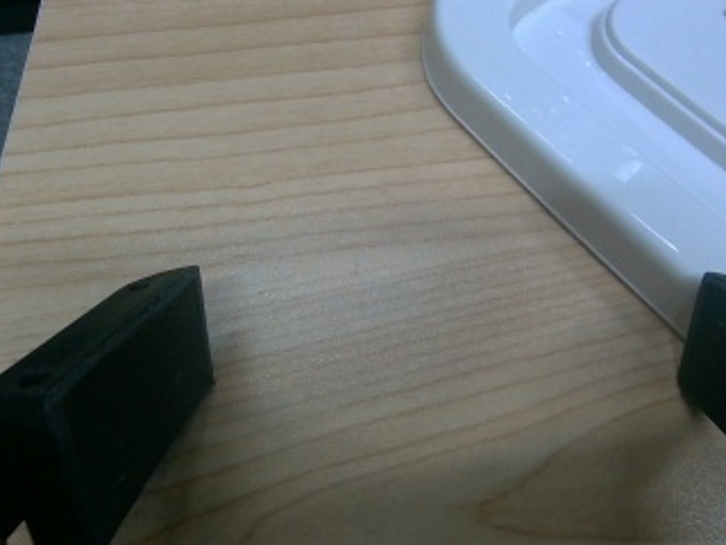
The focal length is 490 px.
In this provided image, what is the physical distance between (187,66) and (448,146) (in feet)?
0.248

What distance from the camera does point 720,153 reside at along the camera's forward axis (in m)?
0.109

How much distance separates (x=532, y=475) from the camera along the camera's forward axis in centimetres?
9.0

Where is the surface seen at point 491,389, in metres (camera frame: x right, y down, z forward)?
(0.026, 0.023, 0.097)

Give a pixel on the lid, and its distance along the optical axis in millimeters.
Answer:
[554,194], 109 millimeters

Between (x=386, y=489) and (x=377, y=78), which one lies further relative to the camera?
(x=377, y=78)

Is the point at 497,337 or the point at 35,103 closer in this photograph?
the point at 497,337

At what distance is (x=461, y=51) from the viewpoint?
0.118 m

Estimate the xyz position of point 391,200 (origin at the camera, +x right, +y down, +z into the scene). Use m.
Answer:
(0.007, -0.017, 0.117)

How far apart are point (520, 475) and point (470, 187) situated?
6.5cm

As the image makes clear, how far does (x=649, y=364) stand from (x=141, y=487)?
9.4 centimetres

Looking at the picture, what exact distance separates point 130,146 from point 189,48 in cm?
3.5

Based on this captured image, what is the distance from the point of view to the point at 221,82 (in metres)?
0.135

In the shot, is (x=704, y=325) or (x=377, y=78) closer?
(x=704, y=325)

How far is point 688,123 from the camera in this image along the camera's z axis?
111 mm

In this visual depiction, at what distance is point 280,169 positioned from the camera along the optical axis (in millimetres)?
123

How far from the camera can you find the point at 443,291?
0.350 feet

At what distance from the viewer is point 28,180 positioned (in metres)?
0.126
